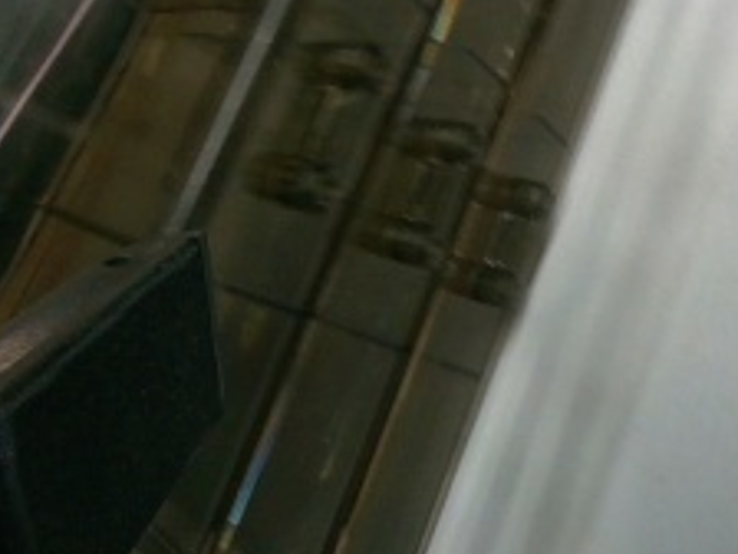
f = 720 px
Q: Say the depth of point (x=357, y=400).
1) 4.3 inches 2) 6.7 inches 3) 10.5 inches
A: 2
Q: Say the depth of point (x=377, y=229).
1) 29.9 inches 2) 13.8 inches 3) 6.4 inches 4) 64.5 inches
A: 3
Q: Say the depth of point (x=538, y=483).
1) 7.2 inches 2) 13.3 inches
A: 1
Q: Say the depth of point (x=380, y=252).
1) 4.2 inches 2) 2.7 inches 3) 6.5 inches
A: 3
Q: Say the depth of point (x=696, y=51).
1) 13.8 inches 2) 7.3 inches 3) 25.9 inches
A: 2
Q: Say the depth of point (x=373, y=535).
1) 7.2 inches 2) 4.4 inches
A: 1
